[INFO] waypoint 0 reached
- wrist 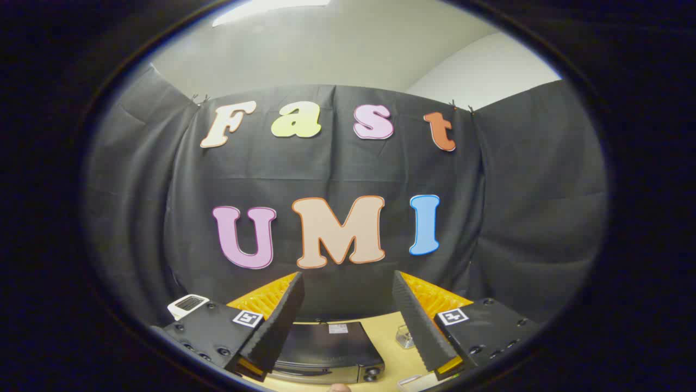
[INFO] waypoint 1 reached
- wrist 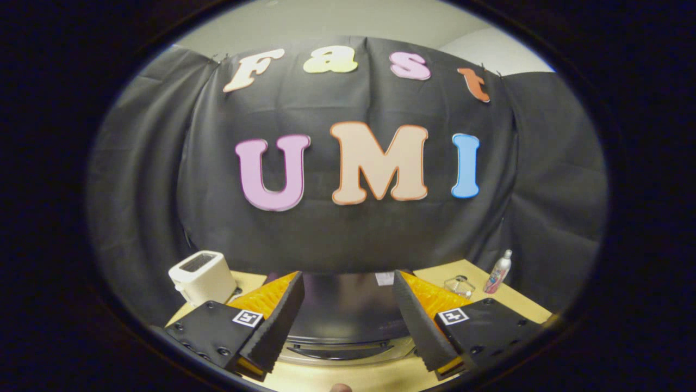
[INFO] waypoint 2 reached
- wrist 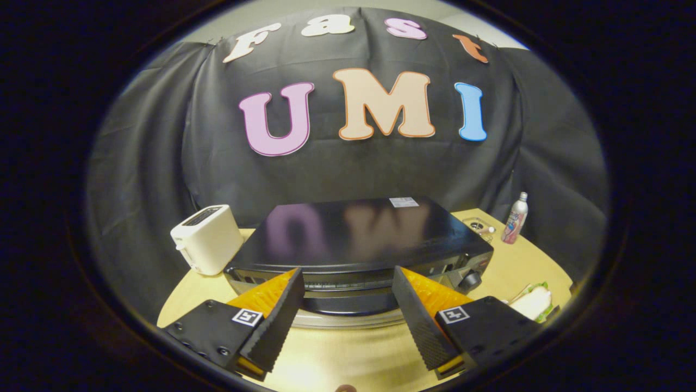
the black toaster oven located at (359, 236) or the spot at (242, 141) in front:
black toaster oven located at (359, 236)
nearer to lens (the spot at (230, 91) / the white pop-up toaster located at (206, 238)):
white pop-up toaster located at (206, 238)
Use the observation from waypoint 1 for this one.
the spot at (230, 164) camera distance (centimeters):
56.4
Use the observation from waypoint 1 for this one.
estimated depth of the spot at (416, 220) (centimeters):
66.4
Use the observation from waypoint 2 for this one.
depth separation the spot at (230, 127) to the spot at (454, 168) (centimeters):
11.8
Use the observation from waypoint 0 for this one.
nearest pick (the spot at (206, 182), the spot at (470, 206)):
spot at (206, 182)
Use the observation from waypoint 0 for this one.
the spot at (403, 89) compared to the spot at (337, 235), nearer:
spot at (337, 235)
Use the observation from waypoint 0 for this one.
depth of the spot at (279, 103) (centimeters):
72.2
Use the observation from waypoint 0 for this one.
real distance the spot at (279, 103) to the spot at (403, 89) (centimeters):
239.8
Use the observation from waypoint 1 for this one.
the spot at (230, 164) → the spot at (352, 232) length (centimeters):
56.3
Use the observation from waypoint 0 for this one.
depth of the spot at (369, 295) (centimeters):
69.0
